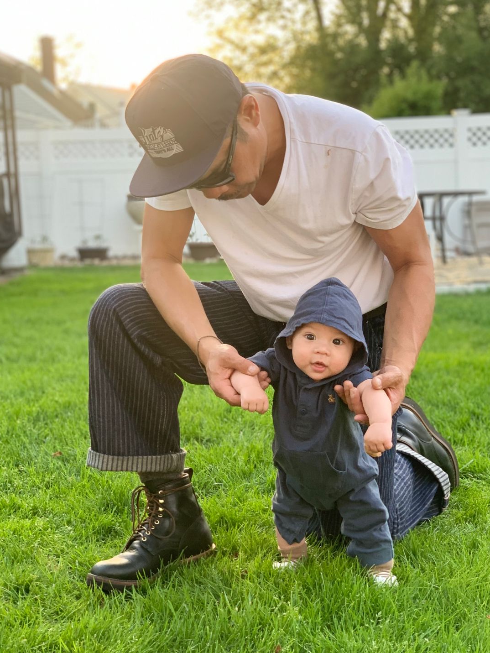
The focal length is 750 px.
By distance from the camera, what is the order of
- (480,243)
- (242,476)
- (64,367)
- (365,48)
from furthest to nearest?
(365,48) > (480,243) > (64,367) > (242,476)

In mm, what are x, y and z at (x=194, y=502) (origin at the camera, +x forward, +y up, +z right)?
(1985, -462, -132)

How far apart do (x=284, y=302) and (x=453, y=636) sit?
89 centimetres

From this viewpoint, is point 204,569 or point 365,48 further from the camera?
point 365,48

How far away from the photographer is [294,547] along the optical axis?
1.91 meters

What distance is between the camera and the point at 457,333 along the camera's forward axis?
5001 millimetres

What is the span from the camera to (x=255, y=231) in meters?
1.99

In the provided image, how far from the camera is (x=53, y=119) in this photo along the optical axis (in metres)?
25.0

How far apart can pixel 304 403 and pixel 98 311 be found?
0.58 meters

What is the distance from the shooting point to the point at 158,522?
6.31 ft

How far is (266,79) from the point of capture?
22.7 metres

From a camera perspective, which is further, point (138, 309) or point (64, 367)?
point (64, 367)

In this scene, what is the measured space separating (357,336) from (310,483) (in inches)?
14.2

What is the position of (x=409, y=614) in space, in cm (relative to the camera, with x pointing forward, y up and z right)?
(165, -63, 36)

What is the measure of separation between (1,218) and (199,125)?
8112 millimetres

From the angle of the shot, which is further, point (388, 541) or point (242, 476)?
point (242, 476)

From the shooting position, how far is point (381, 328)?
2.06 meters

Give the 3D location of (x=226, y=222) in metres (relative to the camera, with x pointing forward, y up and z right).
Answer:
(2.01, 0.28, -0.05)

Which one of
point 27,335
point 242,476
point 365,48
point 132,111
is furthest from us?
point 365,48

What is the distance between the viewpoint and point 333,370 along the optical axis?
5.62 ft

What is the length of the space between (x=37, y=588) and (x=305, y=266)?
103 centimetres

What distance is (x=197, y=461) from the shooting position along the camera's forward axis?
2.60m

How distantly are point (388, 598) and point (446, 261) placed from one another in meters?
10.0
